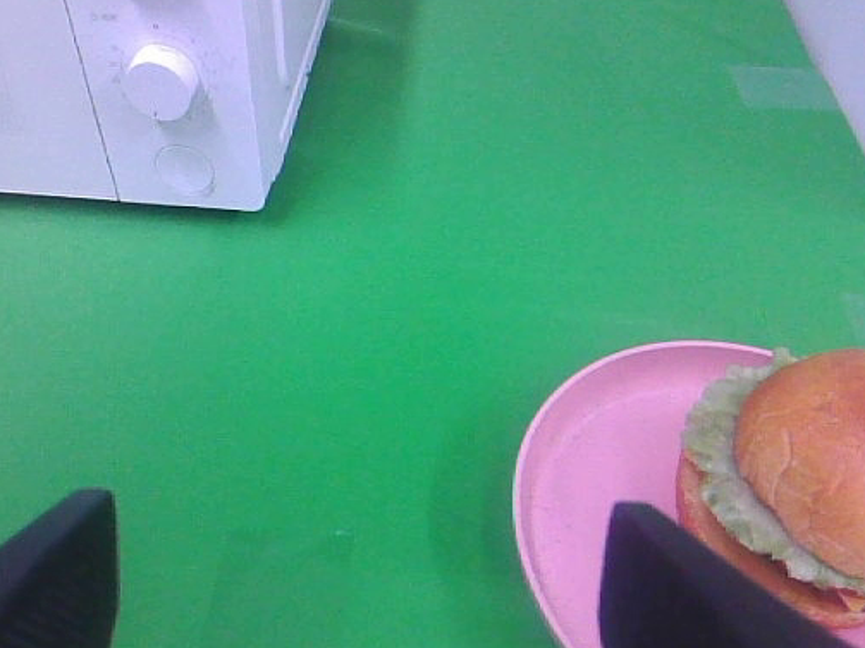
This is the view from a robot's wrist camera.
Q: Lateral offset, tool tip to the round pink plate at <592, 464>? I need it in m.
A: That's 0.115 m to the right.
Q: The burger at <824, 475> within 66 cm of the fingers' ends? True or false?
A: true
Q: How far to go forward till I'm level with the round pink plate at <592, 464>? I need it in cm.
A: Approx. 26.6 cm.
